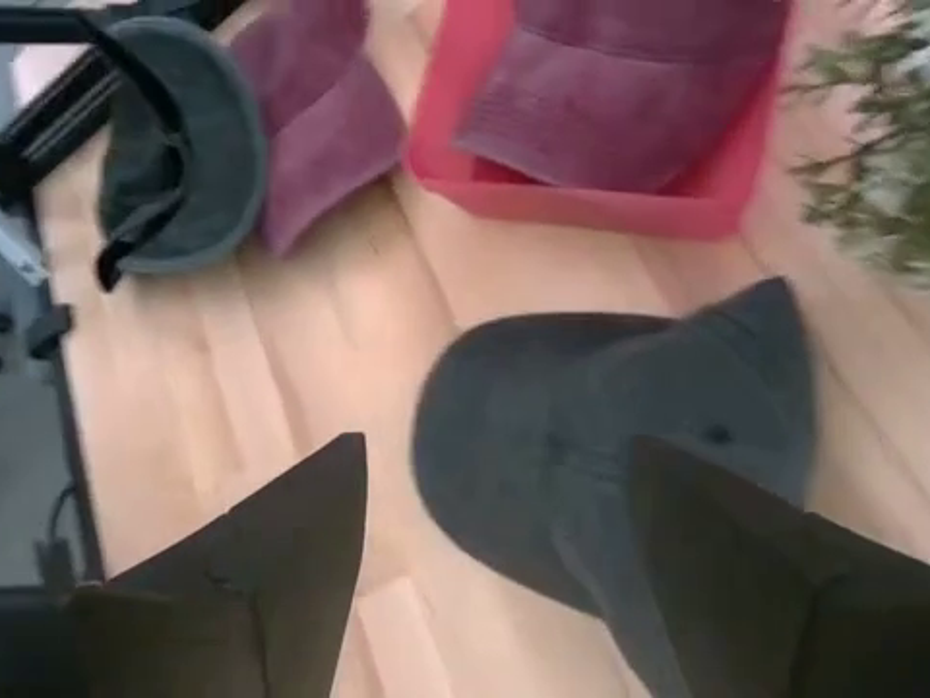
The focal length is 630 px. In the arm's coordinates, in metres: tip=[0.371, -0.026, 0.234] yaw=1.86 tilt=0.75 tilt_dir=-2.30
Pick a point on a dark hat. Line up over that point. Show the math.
Dark hat: pixel (553, 384)
Where the gripper would land: (672, 501)
Gap right in the picture: about -0.047 m
Gap up in the picture: about 0.057 m
Picture right, in the arm's axes = (cos(yaw), sin(yaw)) = (cos(1.86), sin(1.86)) = (-0.285, 0.958)
Picture up, in the arm's axes = (-sin(yaw), cos(yaw)) = (-0.958, -0.285)
Move = gap right * picture right + gap up * picture up = -0.047 * (-0.285, 0.958) + 0.057 * (-0.958, -0.285) = (-0.041, -0.061) m
New position = tip + move = (0.371, -0.026) + (-0.041, -0.061) = (0.330, -0.087) m
Distance to move = sqrt((-0.041)^2 + (-0.061)^2) = 0.073 m
Lined up before moving (within 0.02 m)? 0.073 >= 0.02, so no
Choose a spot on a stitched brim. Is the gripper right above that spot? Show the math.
Stitched brim: pixel (595, 119)
Where the gripper would land: (672, 501)
Gap right in the picture: about -0.011 m
Gap up in the picture: about 0.183 m
Picture right, in the arm's axes = (cos(yaw), sin(yaw)) = (cos(1.86), sin(1.86)) = (-0.285, 0.958)
Picture up, in the arm's axes = (-sin(yaw), cos(yaw)) = (-0.958, -0.285)
Move = gap right * picture right + gap up * picture up = -0.011 * (-0.285, 0.958) + 0.183 * (-0.958, -0.285) = (-0.172, -0.063) m
New position = tip + move = (0.371, -0.026) + (-0.172, -0.063) = (0.199, -0.089) m
Distance to move = sqrt((-0.172)^2 + (-0.063)^2) = 0.183 m
Lined up (within 0.02 m)? 0.183 >= 0.02, so no
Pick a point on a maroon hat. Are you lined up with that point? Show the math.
Maroon hat: pixel (334, 123)
Where the gripper would land: (672, 501)
Gap right in the picture: about -0.187 m
Gap up in the picture: about 0.248 m
Picture right, in the arm's axes = (cos(yaw), sin(yaw)) = (cos(1.86), sin(1.86)) = (-0.285, 0.958)
Picture up, in the arm's axes = (-sin(yaw), cos(yaw)) = (-0.958, -0.285)
Move = gap right * picture right + gap up * picture up = -0.187 * (-0.285, 0.958) + 0.248 * (-0.958, -0.285) = (-0.184, -0.250) m
New position = tip + move = (0.371, -0.026) + (-0.184, -0.250) = (0.187, -0.276) m
Distance to move = sqrt((-0.184)^2 + (-0.250)^2) = 0.310 m
Lined up (within 0.02 m)? 0.310 >= 0.02, so no
